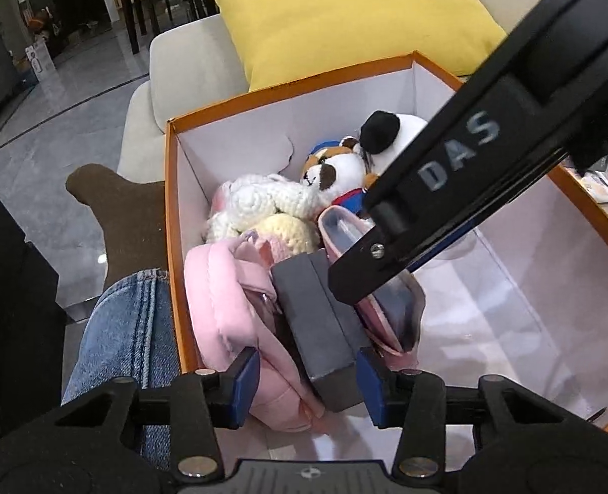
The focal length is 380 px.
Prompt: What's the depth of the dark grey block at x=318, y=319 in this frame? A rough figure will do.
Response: About 0.19 metres

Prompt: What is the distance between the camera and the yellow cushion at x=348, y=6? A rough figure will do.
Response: About 0.46 metres

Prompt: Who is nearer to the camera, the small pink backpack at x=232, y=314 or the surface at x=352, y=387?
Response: The small pink backpack at x=232, y=314

